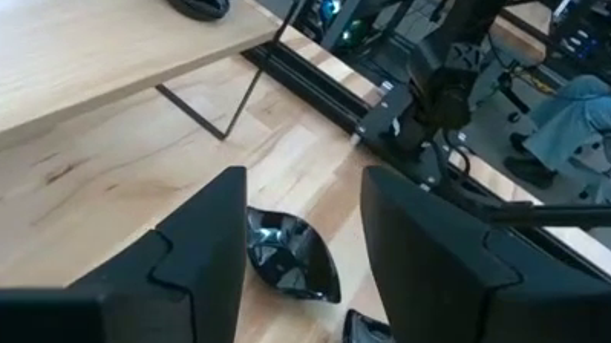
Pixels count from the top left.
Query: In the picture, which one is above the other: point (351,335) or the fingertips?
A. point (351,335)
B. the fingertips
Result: B. the fingertips
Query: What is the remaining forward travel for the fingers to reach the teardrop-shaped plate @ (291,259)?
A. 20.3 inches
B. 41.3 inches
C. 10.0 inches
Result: C. 10.0 inches
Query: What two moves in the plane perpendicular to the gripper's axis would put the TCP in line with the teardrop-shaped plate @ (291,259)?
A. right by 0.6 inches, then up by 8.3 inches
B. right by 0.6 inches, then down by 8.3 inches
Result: B. right by 0.6 inches, then down by 8.3 inches
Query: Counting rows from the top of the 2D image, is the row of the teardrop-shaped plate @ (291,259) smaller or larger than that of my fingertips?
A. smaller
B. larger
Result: B. larger
